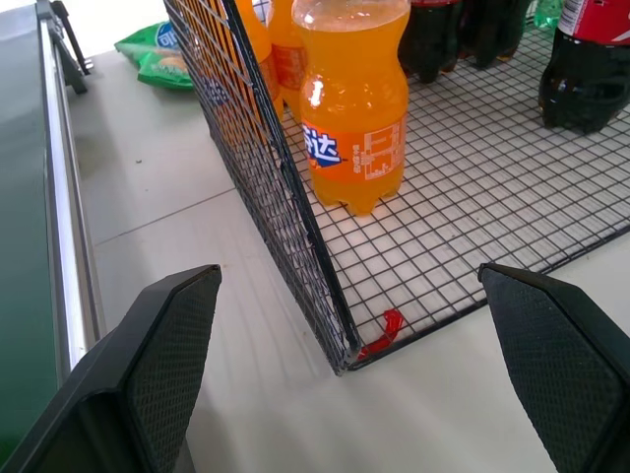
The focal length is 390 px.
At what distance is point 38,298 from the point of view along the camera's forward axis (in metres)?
0.157

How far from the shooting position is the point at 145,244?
0.876 ft

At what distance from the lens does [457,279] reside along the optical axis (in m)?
0.219

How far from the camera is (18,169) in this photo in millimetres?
227

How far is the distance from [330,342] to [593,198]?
201 mm

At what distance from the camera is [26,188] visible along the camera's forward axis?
0.212 metres

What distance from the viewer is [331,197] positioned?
10.14 inches

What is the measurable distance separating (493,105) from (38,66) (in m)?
0.390

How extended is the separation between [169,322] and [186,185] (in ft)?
0.817

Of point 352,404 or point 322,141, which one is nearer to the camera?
point 352,404

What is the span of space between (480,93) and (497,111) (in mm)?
32

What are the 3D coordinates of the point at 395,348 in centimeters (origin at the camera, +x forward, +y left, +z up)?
(19.7, -4.1, -5.6)

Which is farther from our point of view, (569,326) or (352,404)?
(352,404)

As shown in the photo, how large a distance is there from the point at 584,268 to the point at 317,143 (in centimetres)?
16.6

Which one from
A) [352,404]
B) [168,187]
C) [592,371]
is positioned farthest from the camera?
[168,187]

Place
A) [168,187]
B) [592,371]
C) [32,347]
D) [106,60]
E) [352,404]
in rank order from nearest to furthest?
[592,371], [32,347], [352,404], [168,187], [106,60]

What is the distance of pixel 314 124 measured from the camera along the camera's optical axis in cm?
22.1

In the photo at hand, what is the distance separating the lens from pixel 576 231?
23.2cm

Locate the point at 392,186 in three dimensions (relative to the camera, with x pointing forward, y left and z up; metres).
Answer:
(0.252, -0.050, 0.033)

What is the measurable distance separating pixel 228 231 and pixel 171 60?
0.682 ft

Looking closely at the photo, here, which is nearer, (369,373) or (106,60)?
(369,373)

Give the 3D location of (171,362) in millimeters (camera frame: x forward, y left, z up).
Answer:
(72, 27, -23)

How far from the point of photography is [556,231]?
23.3 centimetres
